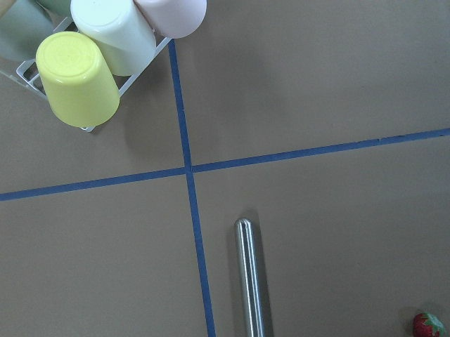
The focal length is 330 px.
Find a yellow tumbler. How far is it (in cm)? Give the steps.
Pixel: (80, 87)
Opposite edges: (56, 34), (96, 125)
Span in pixels = √((96 - 56)² + (125 - 34)²) = 99 px
Physical span ≈ 9.8 cm
Distance = focal length · physical span / span in pixels = 330 · 9.8 / 99 = 32.7 cm
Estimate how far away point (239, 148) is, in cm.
44.8
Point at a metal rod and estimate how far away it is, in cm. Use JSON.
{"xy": [244, 227], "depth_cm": 42.2}
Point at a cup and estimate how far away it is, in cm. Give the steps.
Pixel: (116, 24)
Opposite edges: (96, 43), (141, 13)
Span in pixels = √((141 - 96)² + (43 - 13)²) = 54 px
Physical span ≈ 5.4 cm
Distance = focal length · physical span / span in pixels = 330 · 5.4 / 54 = 33.0 cm
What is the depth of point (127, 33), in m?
0.320
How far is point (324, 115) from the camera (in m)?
0.454
